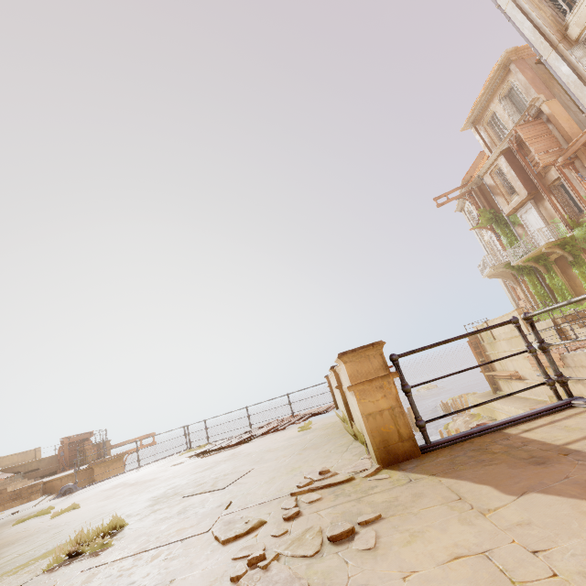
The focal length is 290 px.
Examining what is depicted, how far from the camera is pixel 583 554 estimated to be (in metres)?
1.19

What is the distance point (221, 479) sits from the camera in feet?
15.5

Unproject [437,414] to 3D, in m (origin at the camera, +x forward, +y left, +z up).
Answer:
(42.44, -20.89, -17.57)

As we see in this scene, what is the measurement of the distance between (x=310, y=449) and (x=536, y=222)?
25.3 meters

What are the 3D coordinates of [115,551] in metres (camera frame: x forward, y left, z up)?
(2.89, 1.75, -2.55)

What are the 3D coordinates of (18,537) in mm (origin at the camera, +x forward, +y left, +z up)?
(5141, 4811, -4297)

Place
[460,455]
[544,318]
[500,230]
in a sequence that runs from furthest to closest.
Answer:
[500,230] > [544,318] > [460,455]

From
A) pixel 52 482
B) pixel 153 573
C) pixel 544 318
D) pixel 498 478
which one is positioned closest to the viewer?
pixel 498 478

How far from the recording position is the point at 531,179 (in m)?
20.9

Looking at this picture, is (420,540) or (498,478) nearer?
(420,540)

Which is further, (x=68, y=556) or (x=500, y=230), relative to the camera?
(x=500, y=230)

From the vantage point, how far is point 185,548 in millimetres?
2479

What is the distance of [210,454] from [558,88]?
28.1 meters

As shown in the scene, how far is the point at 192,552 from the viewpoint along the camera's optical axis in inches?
92.4

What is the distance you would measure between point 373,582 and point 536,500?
103 cm

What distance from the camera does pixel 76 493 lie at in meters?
9.49

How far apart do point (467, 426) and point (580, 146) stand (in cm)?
2071

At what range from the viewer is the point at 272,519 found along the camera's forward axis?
2.51 m

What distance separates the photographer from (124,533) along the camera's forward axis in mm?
3463

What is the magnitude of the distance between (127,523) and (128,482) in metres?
5.25

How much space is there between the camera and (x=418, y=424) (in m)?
3.08

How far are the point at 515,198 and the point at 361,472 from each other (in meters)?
26.7

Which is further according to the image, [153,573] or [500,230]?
[500,230]
